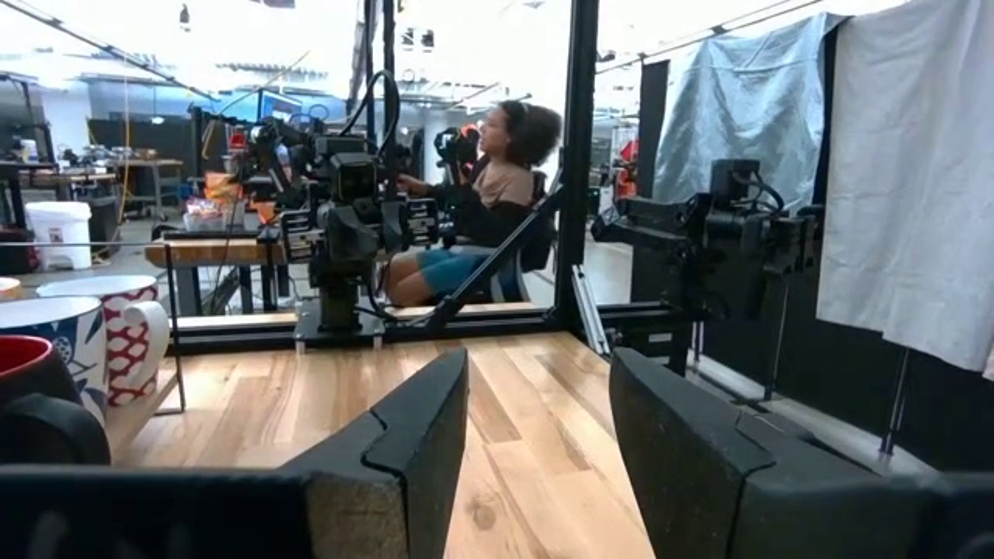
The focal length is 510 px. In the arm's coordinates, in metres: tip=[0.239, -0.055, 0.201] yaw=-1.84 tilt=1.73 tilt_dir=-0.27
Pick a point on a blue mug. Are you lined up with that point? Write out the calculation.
Blue mug: at (59, 319)
Where the gripper would land if lowered straight down: below the image
Gap right in the image ≈ -0.321 m
Gap up in the image ≈ 0.235 m
Image right, in the arm's axes = (cos(yaw), sin(yaw)) = (cos(-1.84), sin(-1.84)) = (-0.266, -0.964)
Image up, in the arm's axes = (-sin(yaw), cos(yaw)) = (0.964, -0.266)
Move = gap right * image right + gap up * image up = -0.321 * (-0.266, -0.964) + 0.235 * (0.964, -0.266) = (0.312, 0.247) m
Target = tip + move = (0.239, -0.055) + (0.312, 0.247) = (0.551, 0.192) m
Length of the move = sqrt(0.312^2 + 0.247^2) = 0.398 m
Lined up (within 0.02 m)? 0.398 >= 0.02, so no
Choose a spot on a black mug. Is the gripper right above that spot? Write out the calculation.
Black mug: at (53, 434)
Where the gripper would land if lowered straight down: below the image
Gap right in the image ≈ -0.237 m
Gap up in the image ≈ 0.131 m
Image right, in the arm's axes = (cos(yaw), sin(yaw)) = (cos(-1.84), sin(-1.84)) = (-0.266, -0.964)
Image up, in the arm's axes = (-sin(yaw), cos(yaw)) = (0.964, -0.266)
Move = gap right * image right + gap up * image up = -0.237 * (-0.266, -0.964) + 0.131 * (0.964, -0.266) = (0.189, 0.194) m
Target = tip + move = (0.239, -0.055) + (0.189, 0.194) = (0.428, 0.139) m
Length of the move = sqrt(0.189^2 + 0.194^2) = 0.271 m
Lined up (within 0.02 m)? 0.271 >= 0.02, so no
